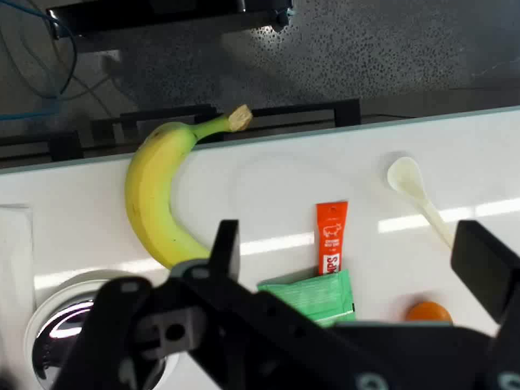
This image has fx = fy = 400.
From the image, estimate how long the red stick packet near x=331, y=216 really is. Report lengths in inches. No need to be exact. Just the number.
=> 3
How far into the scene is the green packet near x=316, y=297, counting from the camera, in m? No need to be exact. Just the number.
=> 0.43
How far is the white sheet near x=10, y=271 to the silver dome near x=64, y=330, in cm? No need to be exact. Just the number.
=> 8
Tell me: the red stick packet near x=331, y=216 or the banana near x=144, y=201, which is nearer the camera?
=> banana
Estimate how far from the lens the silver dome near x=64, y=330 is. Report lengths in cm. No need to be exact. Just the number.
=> 39
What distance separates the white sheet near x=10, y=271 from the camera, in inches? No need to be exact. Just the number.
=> 15
